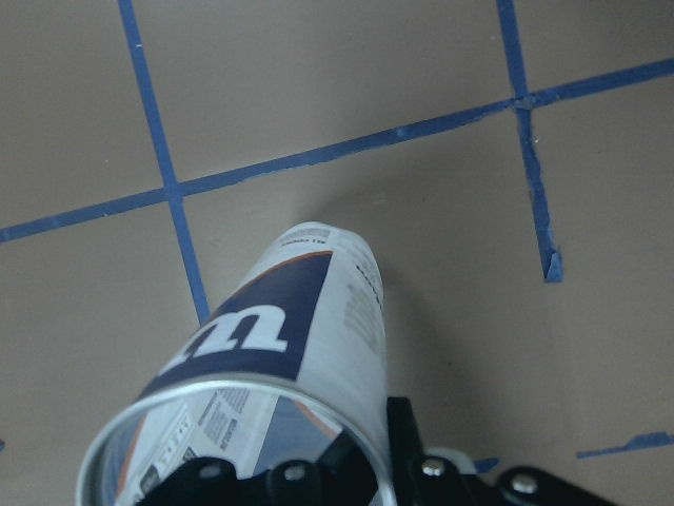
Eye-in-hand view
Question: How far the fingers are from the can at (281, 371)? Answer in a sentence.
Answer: Measured at the fingertips, my distance to the can at (281, 371) is 48 mm.

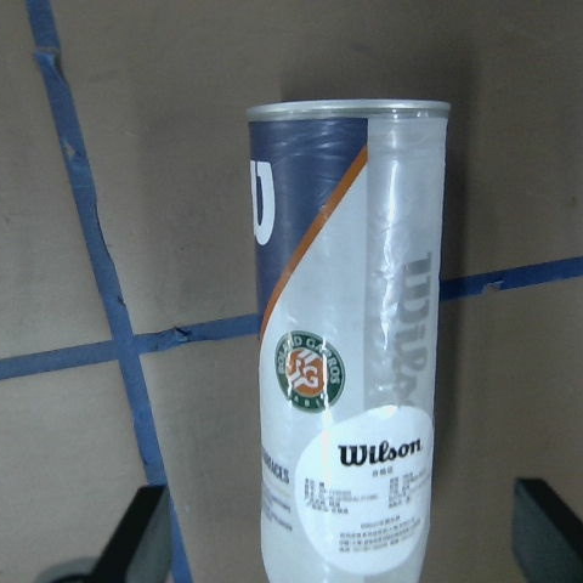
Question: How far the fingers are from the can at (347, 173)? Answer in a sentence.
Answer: Measured at the fingertips, my distance to the can at (347, 173) is 102 mm.

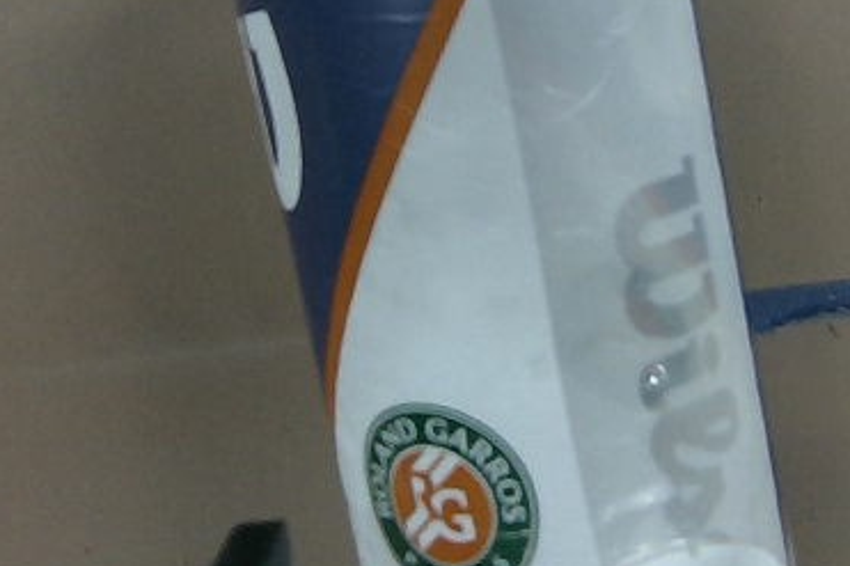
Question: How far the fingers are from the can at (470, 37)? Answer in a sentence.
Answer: Measured at the fingertips, my distance to the can at (470, 37) is 80 mm.

